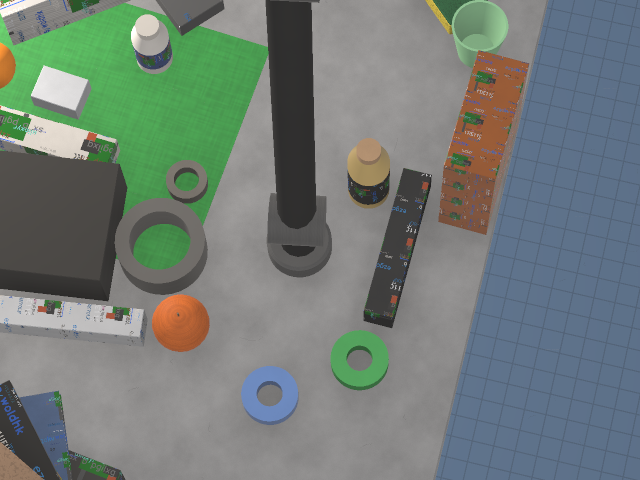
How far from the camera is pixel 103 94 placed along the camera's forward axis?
2653mm

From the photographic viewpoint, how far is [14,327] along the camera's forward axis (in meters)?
2.524

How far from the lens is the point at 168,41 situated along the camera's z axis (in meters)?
2.611

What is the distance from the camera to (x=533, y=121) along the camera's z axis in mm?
3547

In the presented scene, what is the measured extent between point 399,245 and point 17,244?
467 millimetres

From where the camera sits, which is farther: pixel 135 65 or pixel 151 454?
pixel 135 65

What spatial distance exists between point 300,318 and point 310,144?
32.4cm

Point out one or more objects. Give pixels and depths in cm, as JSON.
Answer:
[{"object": "bottle", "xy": [151, 44], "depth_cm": 258.7}]

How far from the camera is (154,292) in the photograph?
8.396 ft

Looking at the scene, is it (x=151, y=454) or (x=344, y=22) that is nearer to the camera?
(x=151, y=454)

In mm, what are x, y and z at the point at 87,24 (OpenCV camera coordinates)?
(-304, -282, 2685)

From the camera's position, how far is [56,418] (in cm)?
242.5

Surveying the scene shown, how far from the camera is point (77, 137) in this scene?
2593 mm

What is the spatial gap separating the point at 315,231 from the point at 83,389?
0.354m

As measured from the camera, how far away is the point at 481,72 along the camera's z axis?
2.431m

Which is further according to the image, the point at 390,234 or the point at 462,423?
the point at 462,423

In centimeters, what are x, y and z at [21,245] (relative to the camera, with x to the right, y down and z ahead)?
(-36.3, 0.7, 249.8)

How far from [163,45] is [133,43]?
3.8 centimetres
